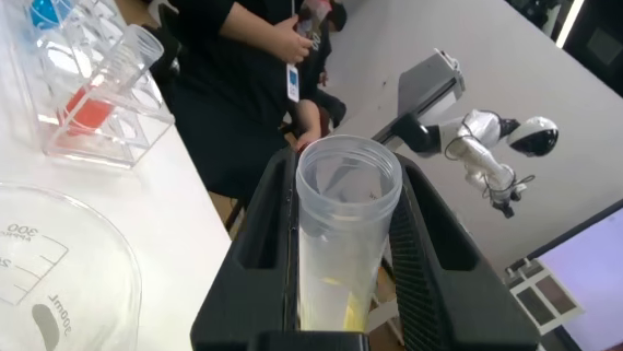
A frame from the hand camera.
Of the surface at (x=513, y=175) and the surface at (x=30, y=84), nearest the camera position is the surface at (x=30, y=84).
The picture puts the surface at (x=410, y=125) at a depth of 6.1 feet.
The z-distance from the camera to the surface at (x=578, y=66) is 8.6 feet.
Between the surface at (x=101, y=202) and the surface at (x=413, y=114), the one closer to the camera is the surface at (x=101, y=202).
